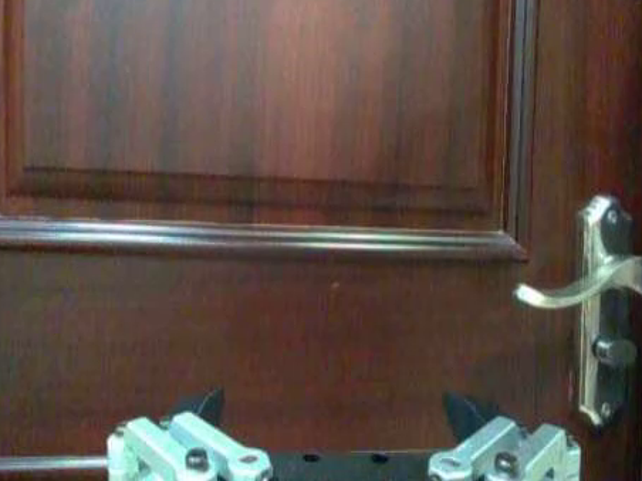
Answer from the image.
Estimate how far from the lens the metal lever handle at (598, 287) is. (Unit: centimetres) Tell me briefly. Around 36.1 cm.
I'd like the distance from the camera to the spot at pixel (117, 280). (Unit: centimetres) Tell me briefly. Approximately 36.3 cm.
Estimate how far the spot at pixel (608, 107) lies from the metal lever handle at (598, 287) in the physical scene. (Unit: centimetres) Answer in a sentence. I get 12.9 cm.
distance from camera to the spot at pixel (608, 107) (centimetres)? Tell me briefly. Close to 40.8 cm.
